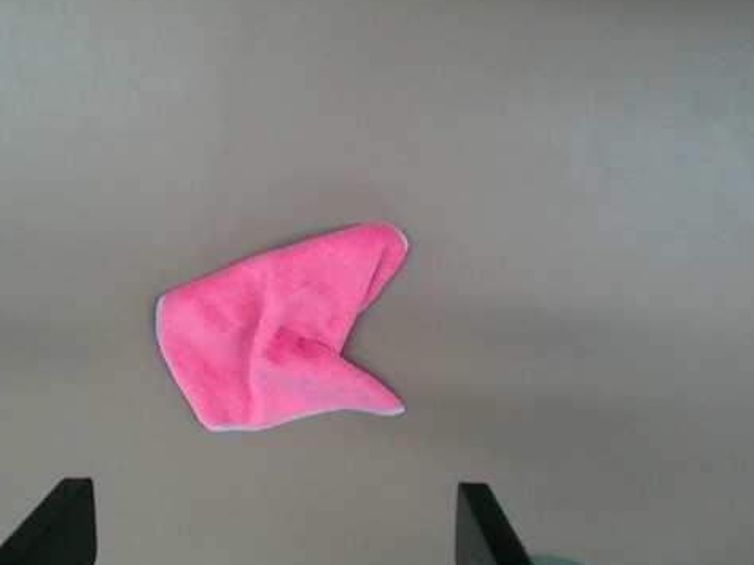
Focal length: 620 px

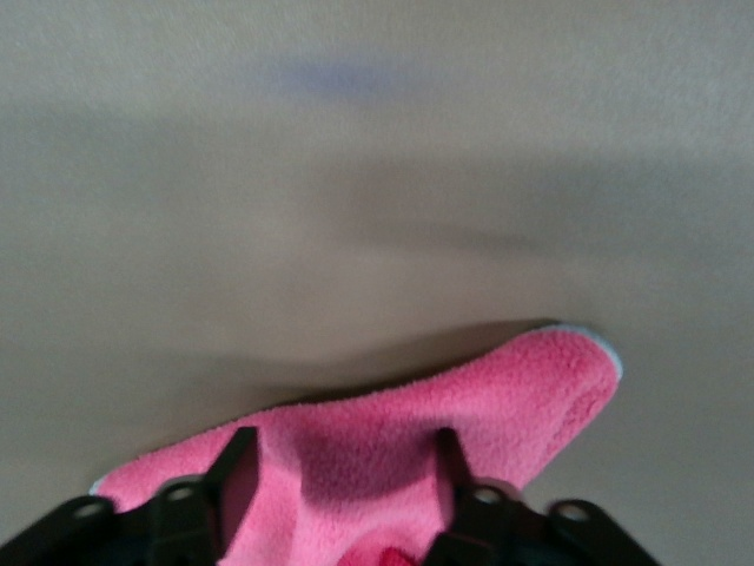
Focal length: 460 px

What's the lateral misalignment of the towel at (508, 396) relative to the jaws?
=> right 2.1 inches
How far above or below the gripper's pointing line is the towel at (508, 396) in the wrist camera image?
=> up 1.0 inches
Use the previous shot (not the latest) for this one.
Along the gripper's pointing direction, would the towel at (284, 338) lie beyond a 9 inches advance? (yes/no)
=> yes
